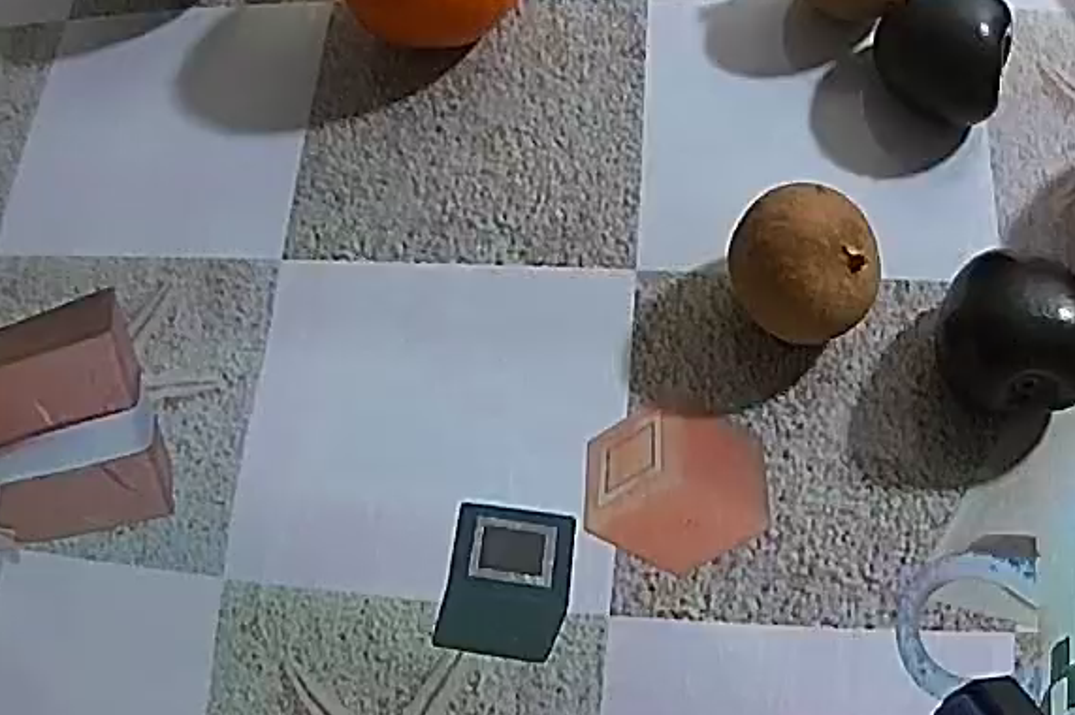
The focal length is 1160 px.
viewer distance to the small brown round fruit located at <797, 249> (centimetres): 17.5
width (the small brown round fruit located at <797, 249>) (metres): 0.025
